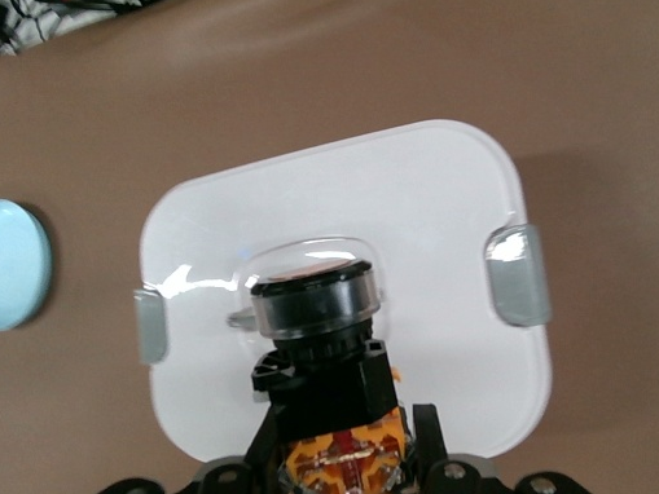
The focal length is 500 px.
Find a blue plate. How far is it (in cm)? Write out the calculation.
Position in the image: (5, 263)
Edges: (10, 201), (10, 329)
Apparent size = 329 - 201 = 128 px
True size ≈ 17.9 cm
Depth = focal length · true size / apparent size = 500 · 17.9 / 128 = 69.9 cm
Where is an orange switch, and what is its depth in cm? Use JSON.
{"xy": [319, 304], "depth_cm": 12.7}
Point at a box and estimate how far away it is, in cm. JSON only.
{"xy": [421, 194], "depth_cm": 35.0}
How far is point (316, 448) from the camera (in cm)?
13.2
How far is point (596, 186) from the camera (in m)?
0.456
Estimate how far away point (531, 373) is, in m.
0.323
